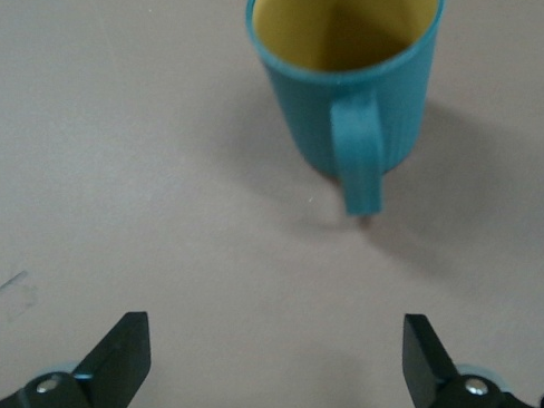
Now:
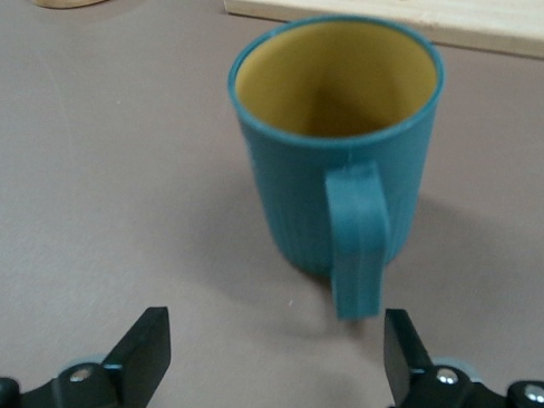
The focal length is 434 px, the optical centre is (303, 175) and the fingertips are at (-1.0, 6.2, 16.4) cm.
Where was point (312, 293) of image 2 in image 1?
[329, 191]
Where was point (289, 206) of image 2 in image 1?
[305, 124]
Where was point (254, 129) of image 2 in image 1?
[269, 65]
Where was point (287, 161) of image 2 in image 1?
[298, 91]
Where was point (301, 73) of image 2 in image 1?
out of view
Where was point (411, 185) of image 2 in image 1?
[414, 104]
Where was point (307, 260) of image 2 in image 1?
[323, 165]
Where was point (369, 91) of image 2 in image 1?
[381, 7]
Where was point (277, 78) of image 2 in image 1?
[291, 3]
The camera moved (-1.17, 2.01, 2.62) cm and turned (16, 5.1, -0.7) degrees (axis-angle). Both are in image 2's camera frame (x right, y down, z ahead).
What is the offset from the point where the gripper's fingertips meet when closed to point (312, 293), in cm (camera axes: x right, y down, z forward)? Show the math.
In image 1: (329, 191)
Lens distortion: small
Corrected for the turn = (329, 191) rotated by (-16, -5.1, 0.7) degrees = (289, 317)
Disparity in y = 317 - 293 = 24 px
Pixels from centre = 317 - 175 = 142 px
Depth = (focal length * move down - pixels from centre * move ahead) / disparity = (434 * 2.01 - 142 * 2.62) / 24 = (872.34 - 372.04) / 24 = 500.3 / 24 = 20.8 cm
Right of the camera = (x - centre x) * depth / focal length = (312 - 303) * 20.8 / 434 = 0.4 cm
Down from the camera = (y - centre y) * depth / focal length = (293 - 175) * 20.8 / 434 = 5.7 cm
Offset = (right, down, depth) - fingertips = (0.4, 5.7, 20.8) - (-1.0, 6.2, 16.4) = (1.4, -0.5, 4.4) cm
Between the fingers? no
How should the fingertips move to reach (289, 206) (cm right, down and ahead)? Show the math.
In image 1: (305, 124)
Lens distortion: small
Corrected for the turn = (305, 124) rotated by (-16, -5.1, 0.7) degrees = (266, 246)
Disparity in y = 246 - 206 = 40 px
Pixels from centre = 246 - 175 = 71 px
Depth = (focal length * move down - pixels from centre * move ahead) / disparity = (434 * 2.01 - 71 * 2.62) / 40 = (872.34 - 186.02) / 40 = 686.32 / 40 = 17.2 cm
Right of the camera = (x - centre x) * depth / focal length = (289 - 303) * 17.2 / 434 = -0.6 cm
Down from the camera = (y - centre y) * depth / focal length = (206 - 175) * 17.2 / 434 = 1.2 cm
Offset = (right, down, depth) - fingertips = (-0.6, 1.2, 17.2) - (-1.0, 6.2, 16.4) = (0.4, -5.0, 0.8) cm
Between the fingers? no
